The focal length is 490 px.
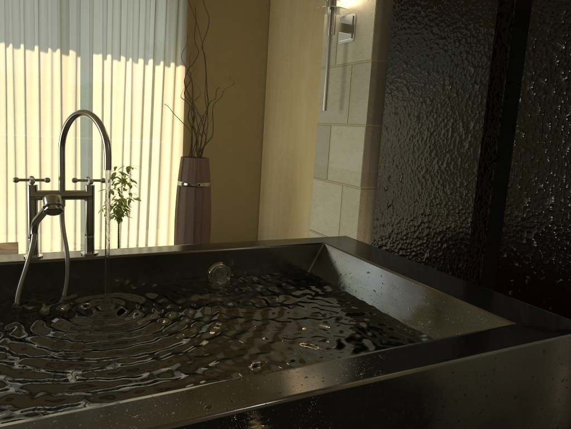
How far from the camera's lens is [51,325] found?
131cm

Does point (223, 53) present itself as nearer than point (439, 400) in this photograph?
No

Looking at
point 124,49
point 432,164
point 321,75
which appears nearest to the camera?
point 432,164

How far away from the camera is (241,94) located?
4057 mm

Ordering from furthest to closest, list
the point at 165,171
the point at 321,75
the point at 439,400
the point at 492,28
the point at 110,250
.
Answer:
the point at 165,171, the point at 321,75, the point at 492,28, the point at 110,250, the point at 439,400

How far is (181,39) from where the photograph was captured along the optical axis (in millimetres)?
3728

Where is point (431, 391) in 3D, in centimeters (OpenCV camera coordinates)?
(29, 36, 98)

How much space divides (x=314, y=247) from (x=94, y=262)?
0.82 m

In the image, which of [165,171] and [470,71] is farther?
[165,171]

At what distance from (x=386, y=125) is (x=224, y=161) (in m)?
2.02

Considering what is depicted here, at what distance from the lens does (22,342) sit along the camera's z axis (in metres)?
1.20

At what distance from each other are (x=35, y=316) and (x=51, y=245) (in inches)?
94.1

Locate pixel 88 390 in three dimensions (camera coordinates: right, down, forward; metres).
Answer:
(-0.40, 0.38, 1.01)

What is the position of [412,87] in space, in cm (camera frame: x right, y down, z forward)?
(55, -52, 216)

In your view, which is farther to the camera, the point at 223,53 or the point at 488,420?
the point at 223,53

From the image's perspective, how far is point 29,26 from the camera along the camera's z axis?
3250 millimetres

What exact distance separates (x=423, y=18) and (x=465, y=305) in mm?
1301

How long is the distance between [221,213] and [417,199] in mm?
2294

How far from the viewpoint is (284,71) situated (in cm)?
385

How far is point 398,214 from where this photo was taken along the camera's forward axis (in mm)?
2254

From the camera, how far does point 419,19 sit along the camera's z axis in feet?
6.93

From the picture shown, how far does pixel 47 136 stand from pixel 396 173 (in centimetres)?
245

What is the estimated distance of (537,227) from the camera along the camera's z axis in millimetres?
1649
